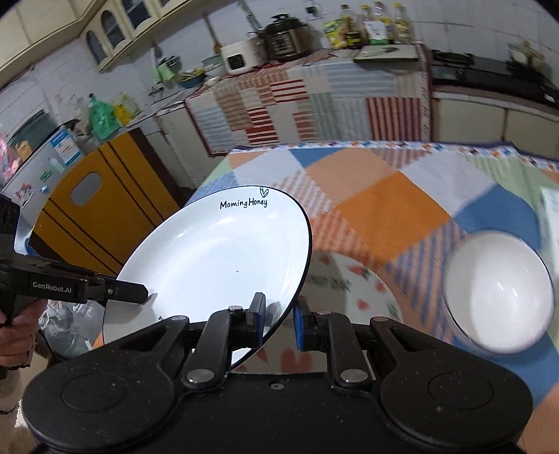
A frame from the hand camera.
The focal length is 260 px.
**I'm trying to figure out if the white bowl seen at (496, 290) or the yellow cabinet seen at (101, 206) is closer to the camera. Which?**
the white bowl

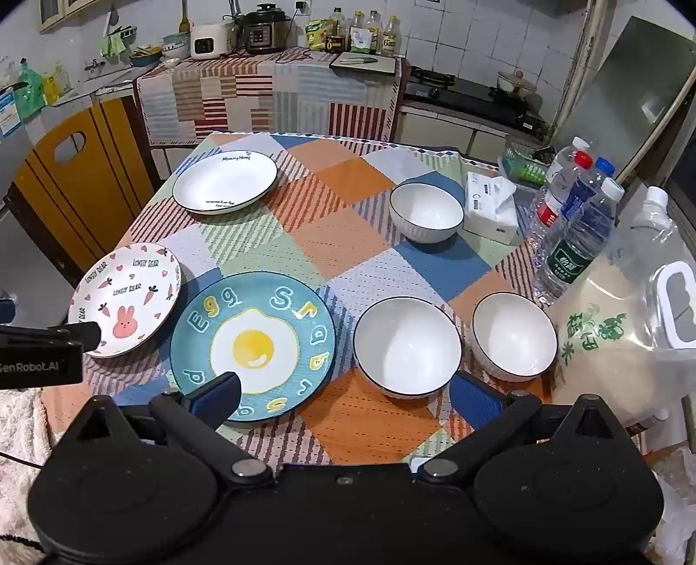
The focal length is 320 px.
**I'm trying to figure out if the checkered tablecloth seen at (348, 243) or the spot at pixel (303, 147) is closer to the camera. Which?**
the checkered tablecloth seen at (348, 243)

